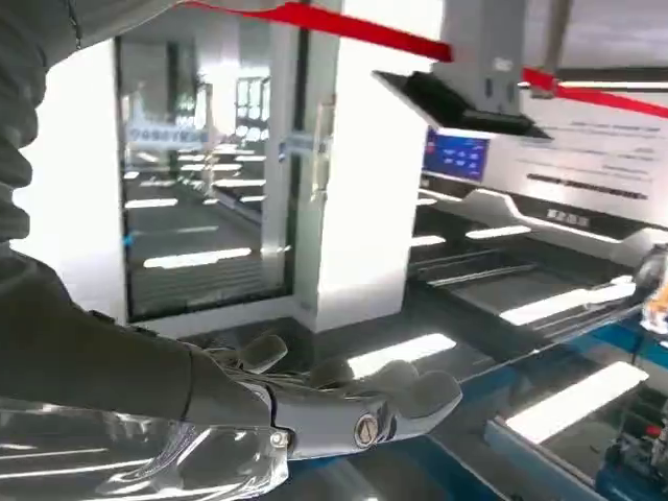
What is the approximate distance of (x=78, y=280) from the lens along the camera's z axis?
109.86 inches

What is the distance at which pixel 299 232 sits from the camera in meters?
3.506

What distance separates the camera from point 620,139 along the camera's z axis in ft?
19.126

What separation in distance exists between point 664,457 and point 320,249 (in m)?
2.262

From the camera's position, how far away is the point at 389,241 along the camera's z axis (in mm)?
3736

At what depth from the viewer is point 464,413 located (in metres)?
2.660

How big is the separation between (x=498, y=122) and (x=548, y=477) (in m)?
1.795

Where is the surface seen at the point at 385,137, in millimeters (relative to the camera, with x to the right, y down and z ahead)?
(396, -864, 3449)

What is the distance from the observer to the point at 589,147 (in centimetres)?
616.1

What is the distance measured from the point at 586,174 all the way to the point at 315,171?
4.694 metres

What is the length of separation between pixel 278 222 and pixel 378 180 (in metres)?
0.843

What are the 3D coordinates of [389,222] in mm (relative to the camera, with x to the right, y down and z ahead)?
(456, -225, 3686)

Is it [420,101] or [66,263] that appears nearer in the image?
[420,101]

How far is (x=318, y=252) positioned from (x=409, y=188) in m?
0.994

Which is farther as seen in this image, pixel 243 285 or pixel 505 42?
pixel 243 285

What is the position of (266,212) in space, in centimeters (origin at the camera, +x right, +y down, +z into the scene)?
(-51.6, -29.3, 348.8)

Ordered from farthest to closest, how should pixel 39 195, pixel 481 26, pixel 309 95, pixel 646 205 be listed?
pixel 646 205 → pixel 309 95 → pixel 39 195 → pixel 481 26

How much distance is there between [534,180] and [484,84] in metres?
6.296

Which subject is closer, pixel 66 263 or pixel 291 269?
pixel 66 263

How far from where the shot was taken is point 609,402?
2696 millimetres

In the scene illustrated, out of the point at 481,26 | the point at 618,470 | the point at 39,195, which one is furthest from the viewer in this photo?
the point at 39,195

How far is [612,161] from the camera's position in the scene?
594.3cm

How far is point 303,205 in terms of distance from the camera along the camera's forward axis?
344.6 centimetres
